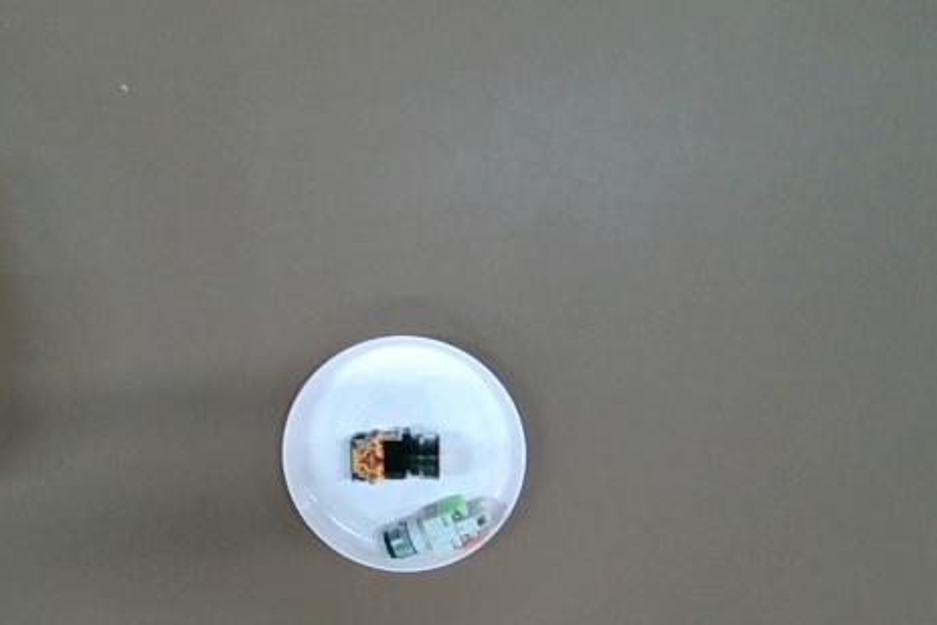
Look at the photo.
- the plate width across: 7 inches
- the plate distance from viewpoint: 23 inches
